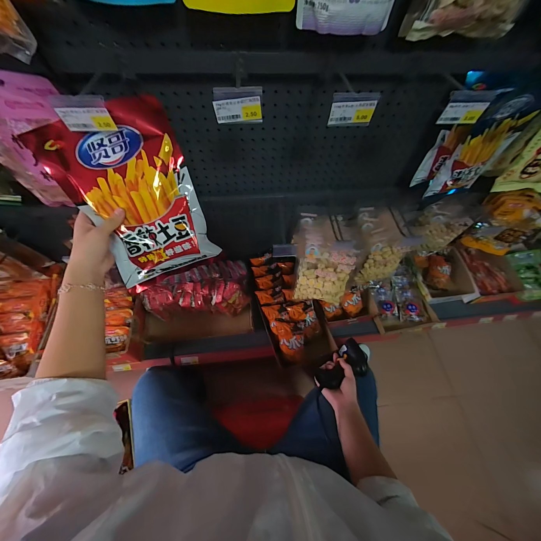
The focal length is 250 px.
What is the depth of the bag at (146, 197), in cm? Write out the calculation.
Opposite edges: (91, 108), (159, 275)
True span ≈ 28.3 cm
Apparent span = √((159 - 91)² + (275 - 108)²) = 180 px
Distance = focal length · true span / apparent span = 250 · 28.3 / 180 = 39.3 cm
